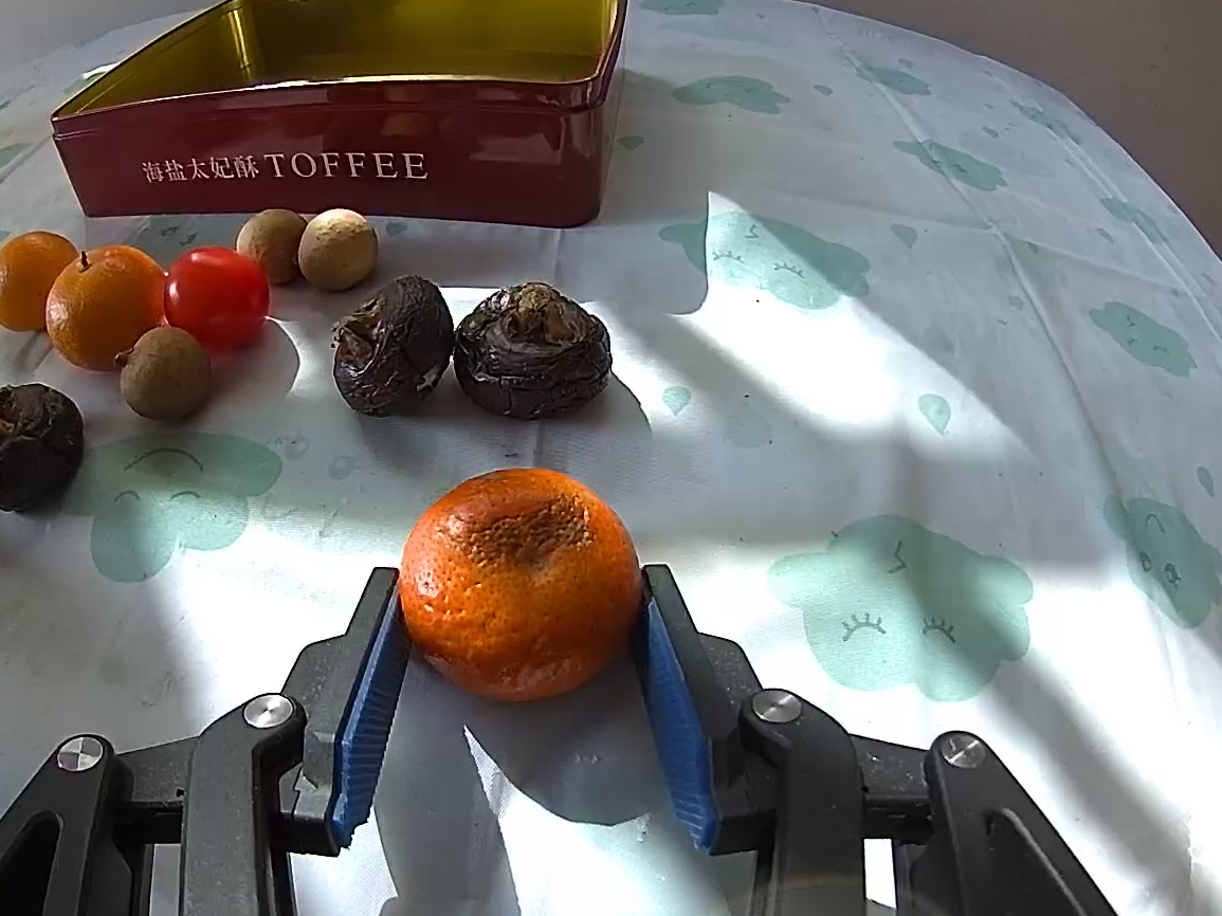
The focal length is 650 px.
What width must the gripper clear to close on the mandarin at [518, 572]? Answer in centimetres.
4
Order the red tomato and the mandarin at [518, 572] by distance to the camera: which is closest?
mandarin
